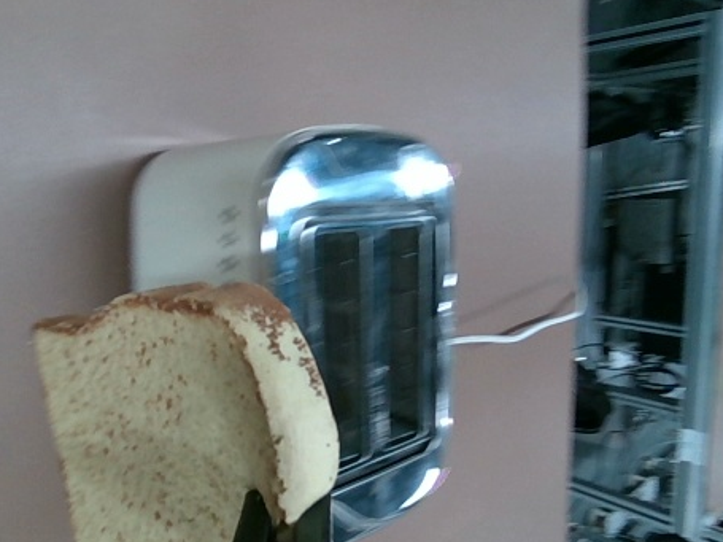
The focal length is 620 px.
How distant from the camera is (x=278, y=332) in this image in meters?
0.144

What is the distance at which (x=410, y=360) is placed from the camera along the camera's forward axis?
1.326 feet

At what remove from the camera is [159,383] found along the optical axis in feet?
0.525

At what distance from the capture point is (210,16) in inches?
18.56

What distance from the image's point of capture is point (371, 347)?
36.8cm

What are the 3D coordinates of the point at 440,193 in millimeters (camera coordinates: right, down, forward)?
(50, -49, 399)

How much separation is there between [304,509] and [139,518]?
0.223ft

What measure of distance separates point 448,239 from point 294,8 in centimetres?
25.7

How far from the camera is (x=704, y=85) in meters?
1.350

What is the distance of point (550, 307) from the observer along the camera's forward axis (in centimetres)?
86.9

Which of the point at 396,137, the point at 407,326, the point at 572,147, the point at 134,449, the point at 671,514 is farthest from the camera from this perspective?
the point at 671,514

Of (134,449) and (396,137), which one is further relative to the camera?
(396,137)

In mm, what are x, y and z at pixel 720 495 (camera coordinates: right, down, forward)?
(892, 558, 1542)

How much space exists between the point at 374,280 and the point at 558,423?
660 mm

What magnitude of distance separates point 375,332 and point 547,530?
71.8cm

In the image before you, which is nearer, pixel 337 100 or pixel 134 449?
pixel 134 449

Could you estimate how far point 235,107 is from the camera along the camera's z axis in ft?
1.618

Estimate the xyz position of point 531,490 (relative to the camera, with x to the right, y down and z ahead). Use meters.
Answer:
(0.244, 0.316, 0.883)

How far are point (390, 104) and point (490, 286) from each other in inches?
10.61

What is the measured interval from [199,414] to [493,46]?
0.672 metres

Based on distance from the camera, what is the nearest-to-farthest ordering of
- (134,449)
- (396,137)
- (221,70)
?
1. (134,449)
2. (396,137)
3. (221,70)

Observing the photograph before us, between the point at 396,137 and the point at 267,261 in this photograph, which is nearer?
the point at 267,261

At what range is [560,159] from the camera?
33.49 inches
